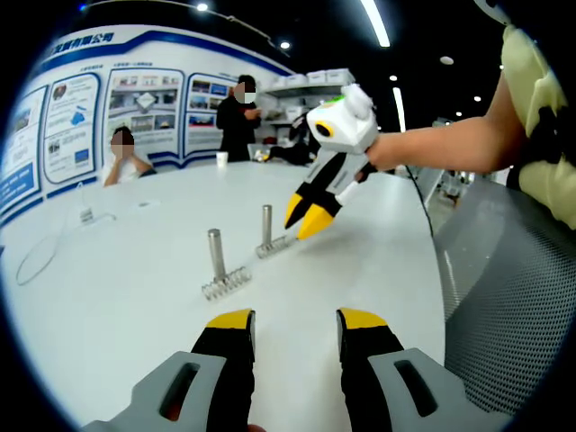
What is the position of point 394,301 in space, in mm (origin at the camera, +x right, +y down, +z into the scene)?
(104, 83, 162)

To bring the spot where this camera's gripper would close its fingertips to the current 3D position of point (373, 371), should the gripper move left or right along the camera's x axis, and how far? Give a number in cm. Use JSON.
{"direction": "right", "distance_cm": 2.5}

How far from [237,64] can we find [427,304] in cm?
308.4

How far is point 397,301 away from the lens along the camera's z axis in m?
0.161

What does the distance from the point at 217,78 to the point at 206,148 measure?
0.993 m

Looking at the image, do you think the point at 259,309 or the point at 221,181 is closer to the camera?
the point at 259,309

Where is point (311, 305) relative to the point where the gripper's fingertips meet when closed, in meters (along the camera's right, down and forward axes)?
(0.014, 0.018, 0.045)

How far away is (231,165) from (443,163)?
1113mm

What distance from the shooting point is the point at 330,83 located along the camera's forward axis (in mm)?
1887

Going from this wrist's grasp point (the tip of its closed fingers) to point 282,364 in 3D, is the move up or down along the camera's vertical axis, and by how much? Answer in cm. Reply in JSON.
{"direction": "down", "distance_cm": 4.1}

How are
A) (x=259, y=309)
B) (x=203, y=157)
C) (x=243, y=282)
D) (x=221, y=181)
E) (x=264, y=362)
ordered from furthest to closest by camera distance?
(x=203, y=157) > (x=221, y=181) > (x=243, y=282) > (x=259, y=309) > (x=264, y=362)

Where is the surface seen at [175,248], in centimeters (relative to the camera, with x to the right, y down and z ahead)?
(-15.8, 3.8, 22.2)

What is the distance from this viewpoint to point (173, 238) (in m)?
0.248

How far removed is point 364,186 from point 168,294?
2.422 feet

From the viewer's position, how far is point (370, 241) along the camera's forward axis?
0.284 metres

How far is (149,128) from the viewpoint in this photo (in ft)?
4.706

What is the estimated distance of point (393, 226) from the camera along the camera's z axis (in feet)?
1.154

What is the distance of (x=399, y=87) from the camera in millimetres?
2964

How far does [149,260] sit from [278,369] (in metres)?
0.200

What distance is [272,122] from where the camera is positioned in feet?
8.358

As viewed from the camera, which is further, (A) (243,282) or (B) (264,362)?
(A) (243,282)

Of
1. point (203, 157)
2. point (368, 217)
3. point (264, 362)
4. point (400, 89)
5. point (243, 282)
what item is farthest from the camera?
point (400, 89)

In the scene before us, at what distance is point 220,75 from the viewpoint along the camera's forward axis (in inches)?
72.91

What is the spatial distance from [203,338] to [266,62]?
11.606ft

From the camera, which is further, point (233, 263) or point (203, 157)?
point (203, 157)

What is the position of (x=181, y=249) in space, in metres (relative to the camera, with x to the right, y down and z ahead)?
(-0.149, 0.039, 0.223)

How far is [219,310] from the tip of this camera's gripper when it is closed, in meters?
0.076
